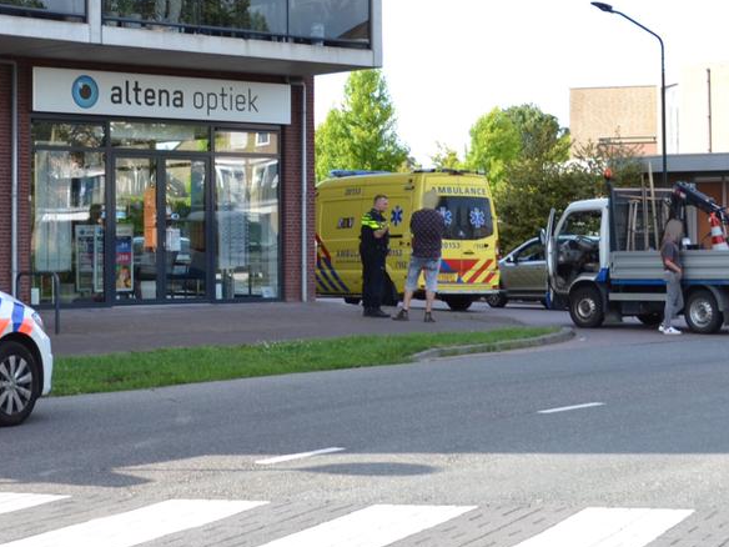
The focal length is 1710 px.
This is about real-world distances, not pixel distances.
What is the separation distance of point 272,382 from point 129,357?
1.99 metres

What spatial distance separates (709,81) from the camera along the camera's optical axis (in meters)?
62.0

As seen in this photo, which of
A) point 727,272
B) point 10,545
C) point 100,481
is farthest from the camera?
point 727,272

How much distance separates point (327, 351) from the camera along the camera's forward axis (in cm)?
1927

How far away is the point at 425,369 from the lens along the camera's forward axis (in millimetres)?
18545

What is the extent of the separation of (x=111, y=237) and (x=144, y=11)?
11.9 feet

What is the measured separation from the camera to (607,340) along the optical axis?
78.5ft

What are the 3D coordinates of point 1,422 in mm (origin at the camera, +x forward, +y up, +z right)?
(12957, -1144, -2773)

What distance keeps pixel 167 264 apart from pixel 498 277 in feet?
28.6

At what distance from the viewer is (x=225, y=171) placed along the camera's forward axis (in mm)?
27921

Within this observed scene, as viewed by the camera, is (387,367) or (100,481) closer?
(100,481)

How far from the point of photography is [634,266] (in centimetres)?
2654

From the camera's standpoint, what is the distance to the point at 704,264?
25307 millimetres

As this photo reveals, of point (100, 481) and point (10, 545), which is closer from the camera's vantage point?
point (10, 545)

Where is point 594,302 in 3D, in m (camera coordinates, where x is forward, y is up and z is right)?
(27.28, -0.44, 3.58)

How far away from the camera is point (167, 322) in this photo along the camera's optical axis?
23.9 metres

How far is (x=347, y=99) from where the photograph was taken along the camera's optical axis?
7973cm

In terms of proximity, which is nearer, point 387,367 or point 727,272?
point 387,367

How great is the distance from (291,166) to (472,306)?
274 inches

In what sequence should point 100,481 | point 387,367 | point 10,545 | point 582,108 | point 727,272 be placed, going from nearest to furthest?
1. point 10,545
2. point 100,481
3. point 387,367
4. point 727,272
5. point 582,108

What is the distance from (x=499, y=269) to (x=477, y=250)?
2.22 meters

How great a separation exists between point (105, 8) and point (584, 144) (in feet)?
127

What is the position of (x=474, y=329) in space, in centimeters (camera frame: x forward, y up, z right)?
(2386, -76, 150)
